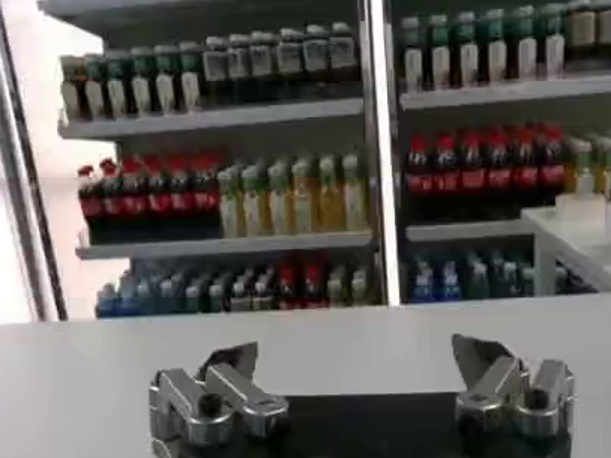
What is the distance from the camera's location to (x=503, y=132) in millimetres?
1348

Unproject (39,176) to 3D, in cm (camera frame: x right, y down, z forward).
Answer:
(-111.1, -21.8, 218.1)

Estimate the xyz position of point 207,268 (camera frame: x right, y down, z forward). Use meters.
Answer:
(-0.321, 0.131, 1.684)

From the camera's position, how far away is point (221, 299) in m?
1.495

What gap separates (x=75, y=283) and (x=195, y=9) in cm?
134.1

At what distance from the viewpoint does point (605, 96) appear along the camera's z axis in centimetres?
148.5

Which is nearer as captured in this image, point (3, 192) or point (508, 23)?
point (508, 23)

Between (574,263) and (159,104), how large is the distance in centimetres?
118.1

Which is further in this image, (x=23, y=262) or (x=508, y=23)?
(x=23, y=262)

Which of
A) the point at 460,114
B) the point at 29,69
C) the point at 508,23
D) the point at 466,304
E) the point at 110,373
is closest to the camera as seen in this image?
the point at 110,373

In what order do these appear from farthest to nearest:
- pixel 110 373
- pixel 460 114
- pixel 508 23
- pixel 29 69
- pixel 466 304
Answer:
pixel 29 69
pixel 460 114
pixel 508 23
pixel 466 304
pixel 110 373

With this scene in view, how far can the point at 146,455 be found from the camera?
0.396 m

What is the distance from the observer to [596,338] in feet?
1.634

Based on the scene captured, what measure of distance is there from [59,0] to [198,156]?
588mm

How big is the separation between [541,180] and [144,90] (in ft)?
3.701

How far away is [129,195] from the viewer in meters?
1.493

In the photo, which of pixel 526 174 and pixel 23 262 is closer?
pixel 526 174

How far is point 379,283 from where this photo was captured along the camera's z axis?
1.333 metres

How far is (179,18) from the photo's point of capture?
5.289 ft

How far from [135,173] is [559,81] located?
3.920ft

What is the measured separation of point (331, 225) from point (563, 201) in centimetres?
61.3

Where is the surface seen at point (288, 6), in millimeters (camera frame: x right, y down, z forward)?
(-46, -667, 1525)

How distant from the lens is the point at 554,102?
151.2 centimetres
